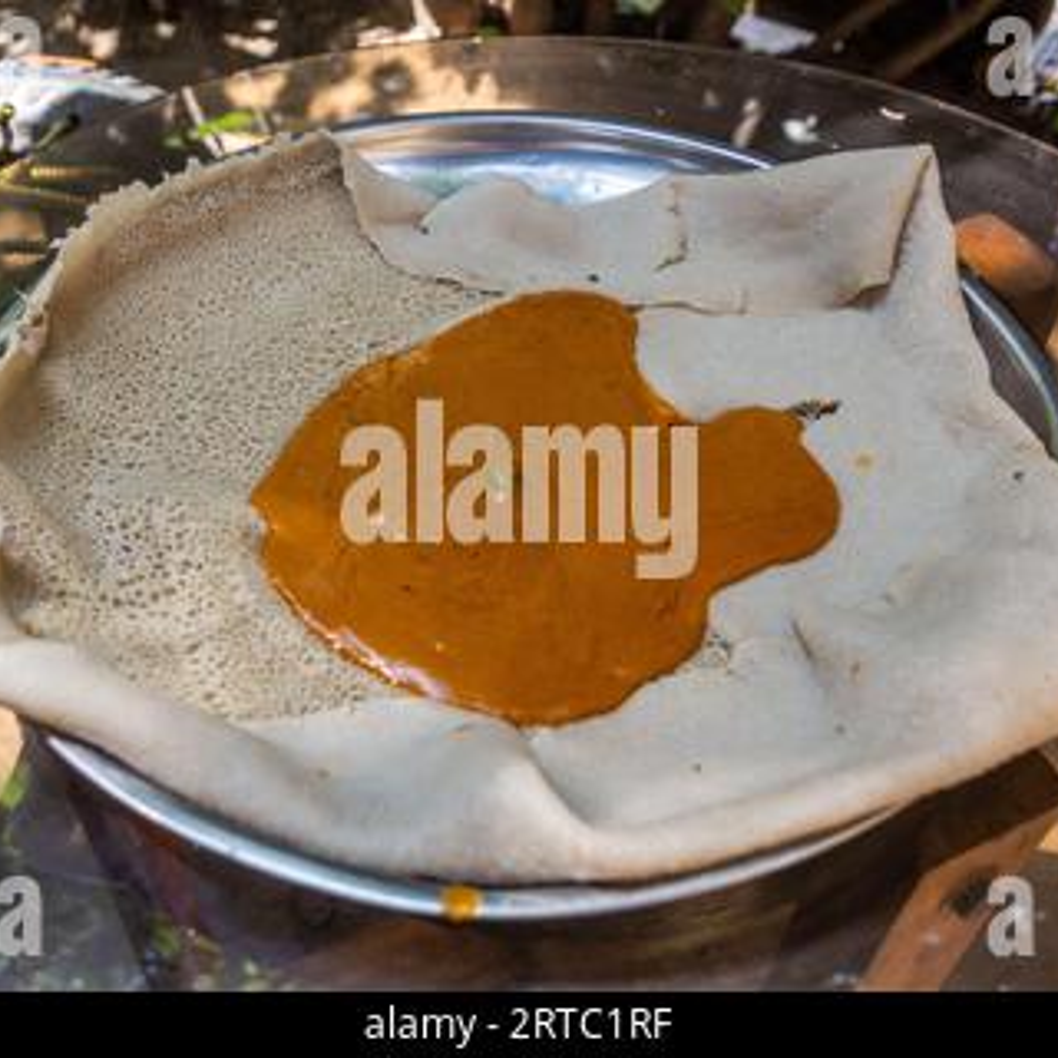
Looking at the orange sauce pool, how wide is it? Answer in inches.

6.3 inches

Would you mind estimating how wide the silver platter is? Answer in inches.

13.3 inches

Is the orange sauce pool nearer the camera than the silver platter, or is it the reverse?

the orange sauce pool

